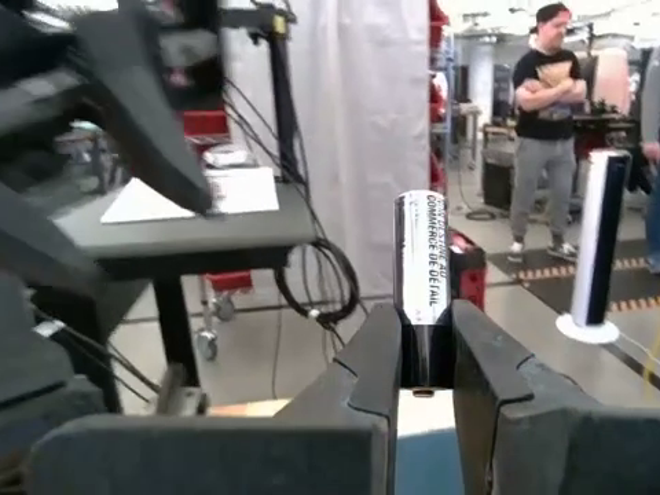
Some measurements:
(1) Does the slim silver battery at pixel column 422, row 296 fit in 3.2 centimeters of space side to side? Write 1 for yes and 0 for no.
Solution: 1
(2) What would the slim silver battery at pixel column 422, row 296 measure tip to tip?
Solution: roughly 0.049 meters
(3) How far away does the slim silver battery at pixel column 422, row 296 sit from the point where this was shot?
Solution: roughly 0.105 meters
